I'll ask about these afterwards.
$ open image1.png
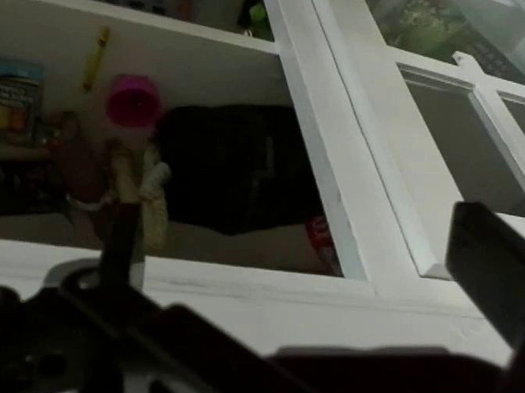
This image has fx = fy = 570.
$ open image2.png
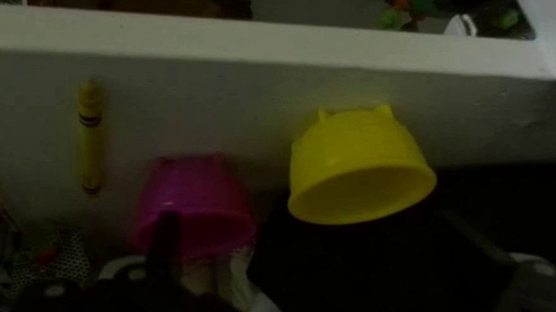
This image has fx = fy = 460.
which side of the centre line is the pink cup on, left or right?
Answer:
left
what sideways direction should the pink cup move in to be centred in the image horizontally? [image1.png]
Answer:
right
